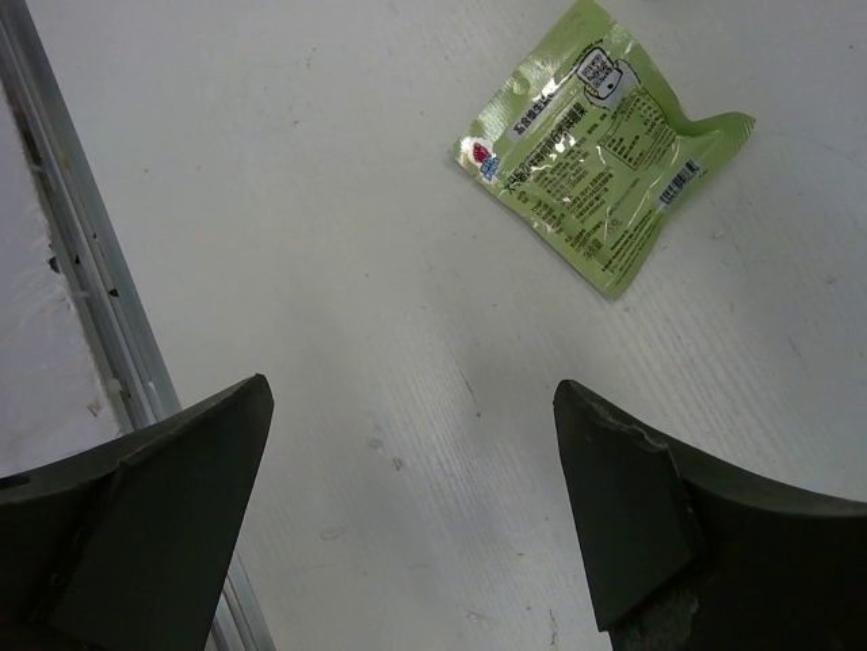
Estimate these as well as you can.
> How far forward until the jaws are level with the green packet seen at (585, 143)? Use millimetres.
In the pointing direction, the distance still to close between the jaws and the green packet seen at (585, 143) is 137 millimetres.
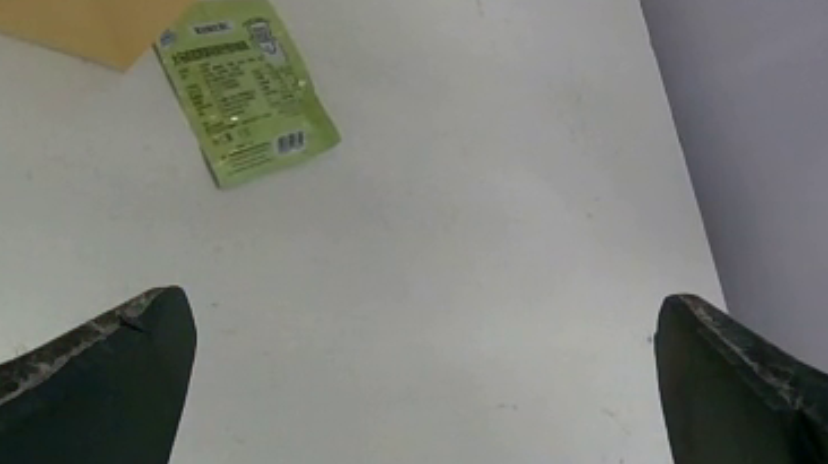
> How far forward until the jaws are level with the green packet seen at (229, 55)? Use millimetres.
In the pointing direction, the distance still to close between the jaws and the green packet seen at (229, 55) is 301 millimetres.
